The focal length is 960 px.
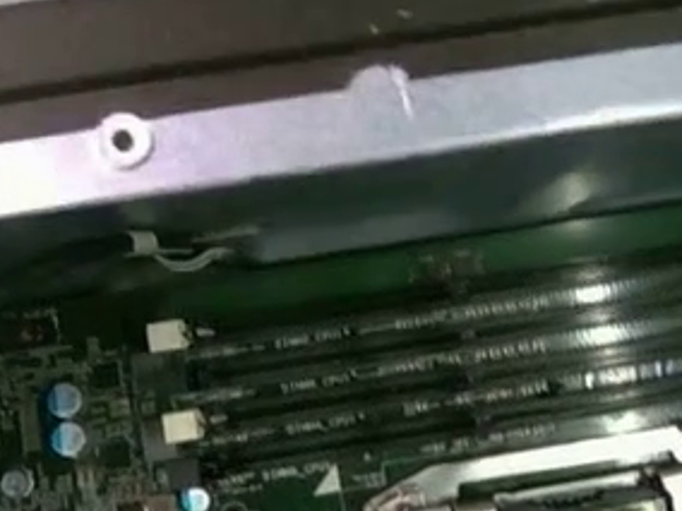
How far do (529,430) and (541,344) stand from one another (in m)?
0.02

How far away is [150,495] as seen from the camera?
0.724 feet

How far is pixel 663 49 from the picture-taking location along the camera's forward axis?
8.8 centimetres

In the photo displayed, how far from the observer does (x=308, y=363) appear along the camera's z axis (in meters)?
0.23

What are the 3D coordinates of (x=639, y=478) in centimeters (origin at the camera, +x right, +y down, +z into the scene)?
(6.9, 5.2, 22.9)

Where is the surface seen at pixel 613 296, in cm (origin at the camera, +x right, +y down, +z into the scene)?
(6.5, 1.0, 23.7)

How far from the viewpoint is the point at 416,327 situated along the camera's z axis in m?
0.23

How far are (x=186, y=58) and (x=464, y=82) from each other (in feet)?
0.08

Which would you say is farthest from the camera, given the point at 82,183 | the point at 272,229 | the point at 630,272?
the point at 630,272

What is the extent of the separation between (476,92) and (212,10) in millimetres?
24

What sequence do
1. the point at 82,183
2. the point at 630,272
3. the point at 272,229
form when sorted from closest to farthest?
the point at 82,183 → the point at 272,229 → the point at 630,272

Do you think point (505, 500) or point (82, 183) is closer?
point (82, 183)

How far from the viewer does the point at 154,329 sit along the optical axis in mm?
208

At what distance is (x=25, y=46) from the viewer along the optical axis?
8.1 centimetres

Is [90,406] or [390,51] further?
[90,406]

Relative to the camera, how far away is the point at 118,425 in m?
0.22

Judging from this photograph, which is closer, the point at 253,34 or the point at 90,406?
the point at 253,34

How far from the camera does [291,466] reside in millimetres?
225

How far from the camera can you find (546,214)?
23.0 cm

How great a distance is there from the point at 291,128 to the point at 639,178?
14.3cm

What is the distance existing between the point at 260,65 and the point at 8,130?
2.3cm

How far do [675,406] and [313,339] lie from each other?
0.09 metres

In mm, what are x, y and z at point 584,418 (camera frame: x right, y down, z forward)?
(57, 39, 233)
